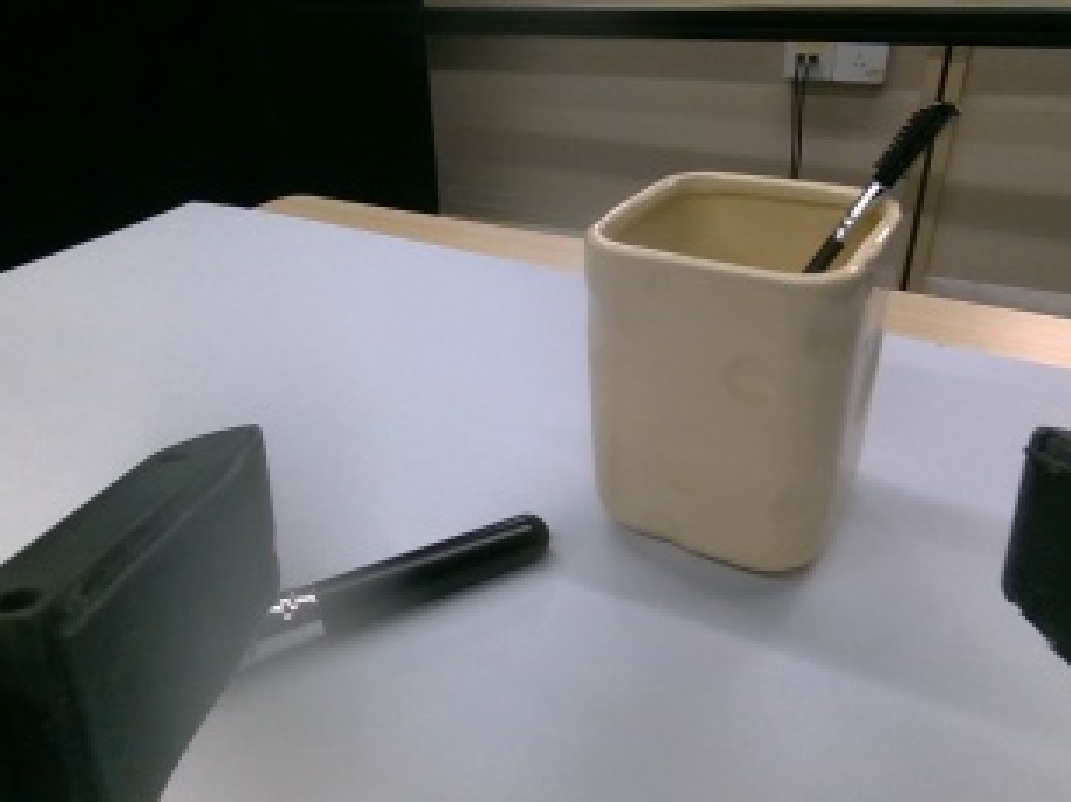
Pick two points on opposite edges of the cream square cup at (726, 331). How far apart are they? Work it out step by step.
Physical span ≈ 12.8 cm
Opposite edges: (689, 546), (753, 177)
Apparent span = √((753 - 689)² + (546 - 177)²) = 375 px
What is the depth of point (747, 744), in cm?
20.1
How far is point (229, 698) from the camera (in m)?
0.22
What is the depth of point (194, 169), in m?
1.41
